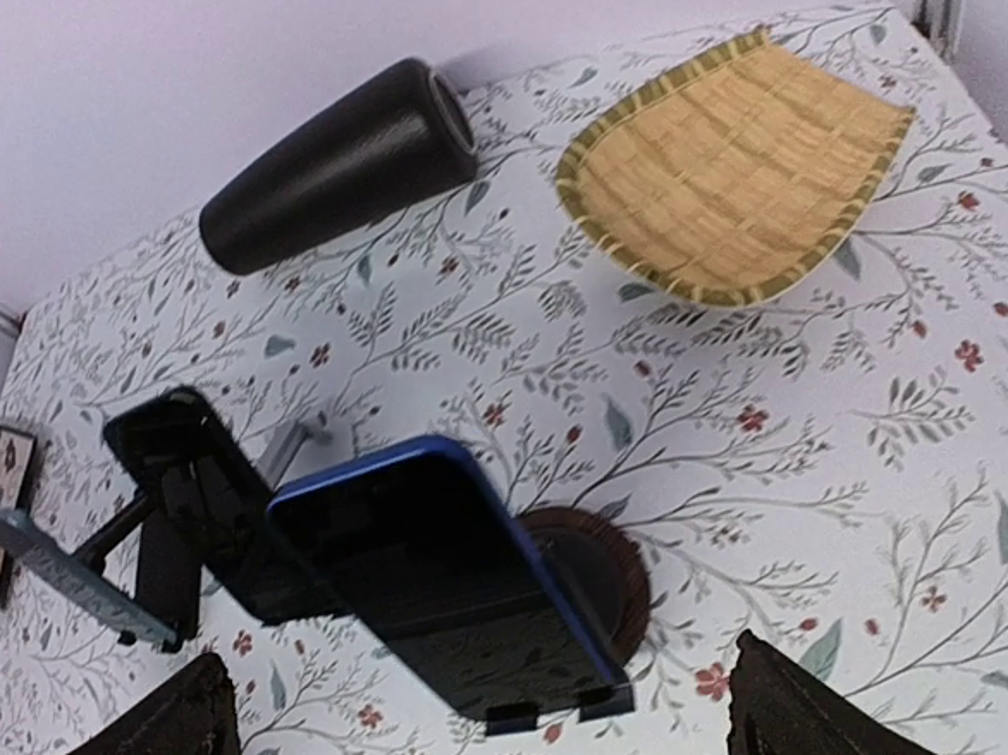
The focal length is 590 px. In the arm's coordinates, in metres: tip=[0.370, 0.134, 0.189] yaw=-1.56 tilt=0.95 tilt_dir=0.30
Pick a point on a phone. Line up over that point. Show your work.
Phone: pixel (417, 546)
Where the gripper would land: (615, 663)
Gap right in the image: about -0.043 m
Gap up in the image: about 0.038 m
Image right, in the arm's axes = (cos(yaw), sin(yaw)) = (cos(-1.56), sin(-1.56)) = (0.011, -1.000)
Image up, in the arm's axes = (-sin(yaw), cos(yaw)) = (1.000, 0.011)
Move = gap right * image right + gap up * image up = -0.043 * (0.011, -1.000) + 0.038 * (1.000, 0.011) = (0.038, 0.043) m
Goal = tip + move = (0.370, 0.134) + (0.038, 0.043) = (0.408, 0.177) m
Distance to move = sqrt(0.038^2 + 0.043^2) = 0.057 m
Lined up to begin with (within 0.02 m)? 0.057 >= 0.02, so no
